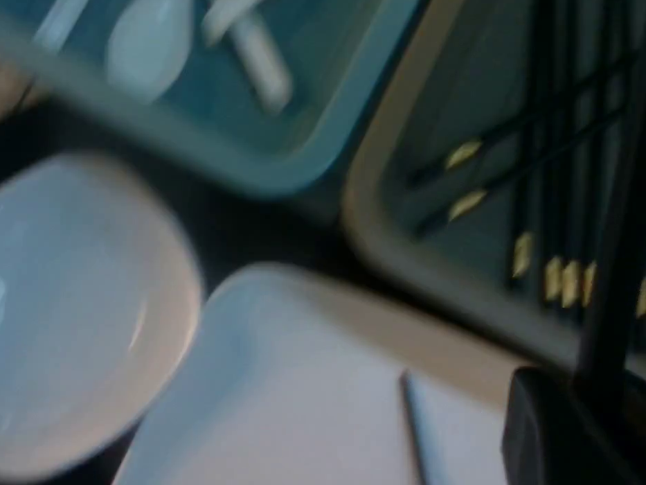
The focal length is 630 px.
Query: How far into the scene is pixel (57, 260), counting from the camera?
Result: 326 mm
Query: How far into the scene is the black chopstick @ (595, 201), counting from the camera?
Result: 353 mm
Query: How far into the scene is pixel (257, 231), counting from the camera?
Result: 336 mm
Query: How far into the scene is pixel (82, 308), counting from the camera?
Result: 321 mm
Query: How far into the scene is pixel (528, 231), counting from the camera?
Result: 347 mm
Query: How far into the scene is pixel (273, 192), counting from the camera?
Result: 254 mm
